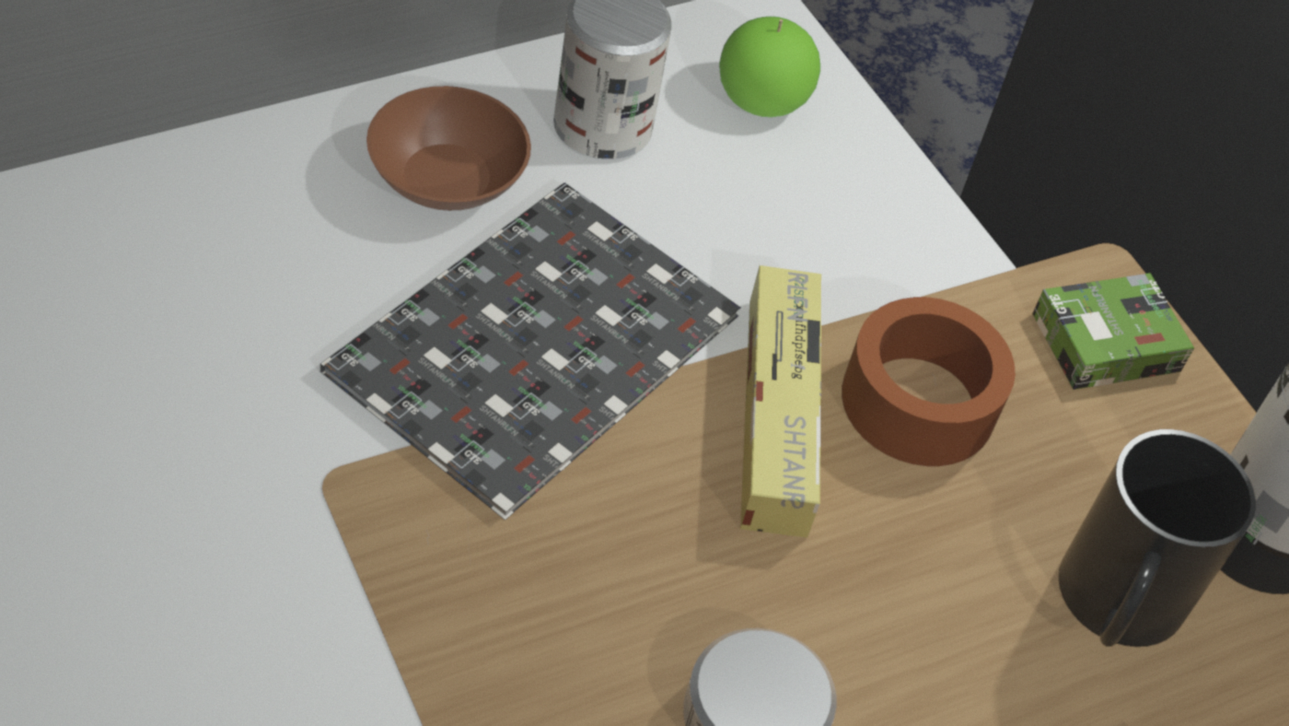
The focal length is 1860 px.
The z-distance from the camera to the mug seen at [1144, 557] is 1.077 meters.
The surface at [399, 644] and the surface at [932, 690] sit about 0.319 meters from each other.
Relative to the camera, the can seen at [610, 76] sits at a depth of 1.292 meters.
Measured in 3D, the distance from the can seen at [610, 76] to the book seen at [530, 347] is 0.207 meters.
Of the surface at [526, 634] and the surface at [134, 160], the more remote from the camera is the surface at [134, 160].
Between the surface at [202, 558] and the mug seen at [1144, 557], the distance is 0.554 meters.
